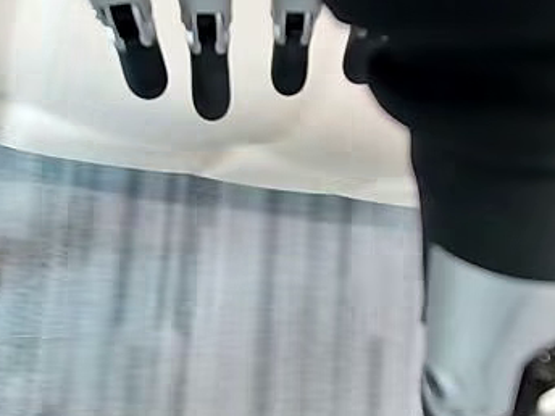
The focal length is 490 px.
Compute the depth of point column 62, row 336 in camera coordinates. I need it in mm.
The depth is 594 mm.
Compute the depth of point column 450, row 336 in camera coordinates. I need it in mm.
The depth is 77 mm.
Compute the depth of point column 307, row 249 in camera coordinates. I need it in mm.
The depth is 785 mm.
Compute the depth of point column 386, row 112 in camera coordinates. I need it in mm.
The depth is 67 mm.
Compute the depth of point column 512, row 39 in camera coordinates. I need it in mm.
The depth is 52 mm.
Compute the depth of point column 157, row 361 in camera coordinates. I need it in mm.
The depth is 650 mm.
